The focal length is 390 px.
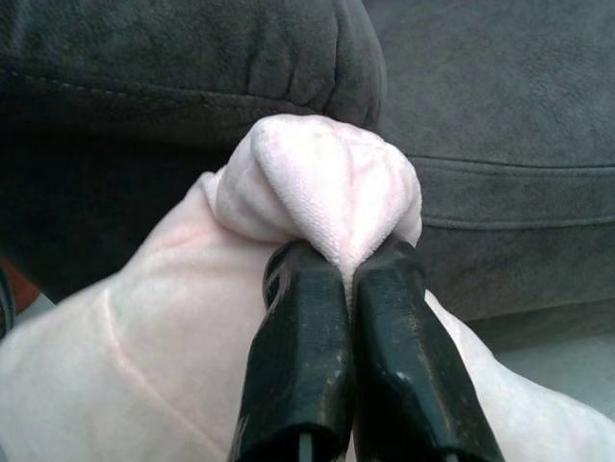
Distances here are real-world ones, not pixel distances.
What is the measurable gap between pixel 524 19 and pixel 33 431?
394mm

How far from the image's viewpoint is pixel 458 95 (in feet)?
0.865

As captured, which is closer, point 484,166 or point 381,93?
point 381,93

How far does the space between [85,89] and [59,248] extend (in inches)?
5.74

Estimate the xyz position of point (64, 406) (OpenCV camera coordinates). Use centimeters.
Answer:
(-8.2, 5.9, 13.0)

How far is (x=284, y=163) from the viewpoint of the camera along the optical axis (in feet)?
0.301

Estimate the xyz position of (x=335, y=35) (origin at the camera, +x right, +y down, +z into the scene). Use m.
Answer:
(0.012, -0.087, 0.172)

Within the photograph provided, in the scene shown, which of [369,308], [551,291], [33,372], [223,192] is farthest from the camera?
[551,291]

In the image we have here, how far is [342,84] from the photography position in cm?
18.1

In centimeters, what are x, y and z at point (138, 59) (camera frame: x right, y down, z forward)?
(-6.5, -6.6, 14.8)

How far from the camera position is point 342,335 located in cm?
6.0

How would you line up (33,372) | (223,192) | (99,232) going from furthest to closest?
(99,232)
(33,372)
(223,192)

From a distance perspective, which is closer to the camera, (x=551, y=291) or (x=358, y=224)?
(x=358, y=224)

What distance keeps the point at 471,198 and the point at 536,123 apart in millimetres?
68

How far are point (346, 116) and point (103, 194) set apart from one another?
0.471 feet

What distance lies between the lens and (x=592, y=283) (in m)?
0.325

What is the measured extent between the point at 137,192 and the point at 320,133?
15.7 cm

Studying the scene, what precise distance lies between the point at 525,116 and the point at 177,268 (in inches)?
9.65

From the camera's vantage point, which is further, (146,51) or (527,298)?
(527,298)

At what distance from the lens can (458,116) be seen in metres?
0.257

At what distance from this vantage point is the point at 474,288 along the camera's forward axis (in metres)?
0.298

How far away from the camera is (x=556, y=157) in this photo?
0.257 metres

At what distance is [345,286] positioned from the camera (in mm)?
76
